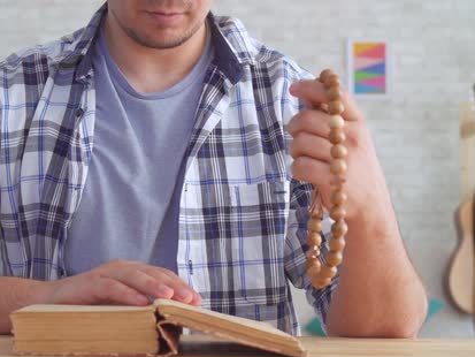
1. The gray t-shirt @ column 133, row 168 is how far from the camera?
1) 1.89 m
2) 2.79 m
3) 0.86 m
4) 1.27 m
1
